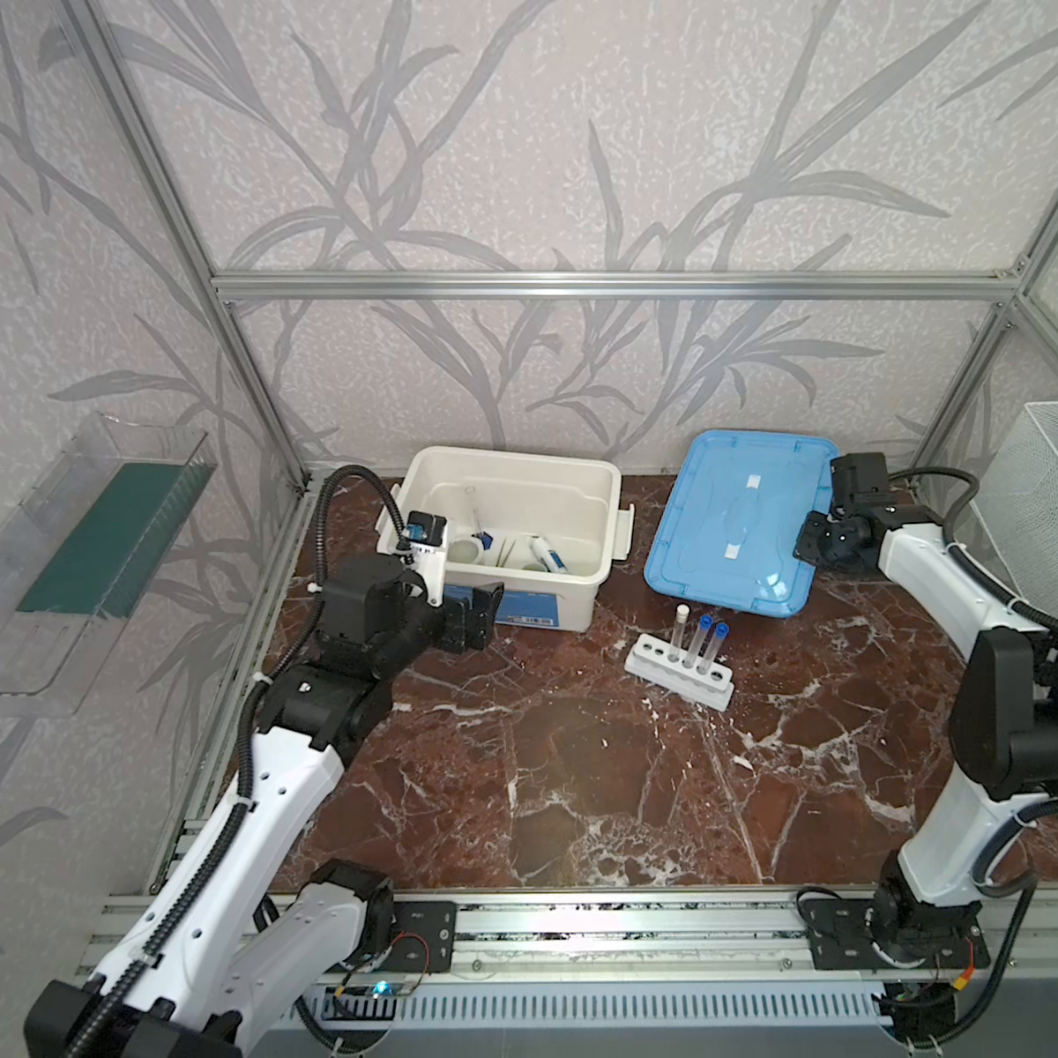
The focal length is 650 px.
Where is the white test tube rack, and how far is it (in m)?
(708, 681), 0.924 m
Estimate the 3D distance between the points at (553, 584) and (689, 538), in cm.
28.3
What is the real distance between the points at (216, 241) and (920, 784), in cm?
124.1
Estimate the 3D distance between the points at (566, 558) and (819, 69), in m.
0.740
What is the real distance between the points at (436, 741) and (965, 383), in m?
1.035
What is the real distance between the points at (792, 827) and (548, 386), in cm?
78.1
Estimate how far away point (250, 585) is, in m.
1.133
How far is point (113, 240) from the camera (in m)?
0.801
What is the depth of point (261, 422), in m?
1.145
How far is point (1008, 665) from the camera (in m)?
0.495
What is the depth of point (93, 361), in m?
0.770
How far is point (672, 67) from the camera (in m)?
0.784
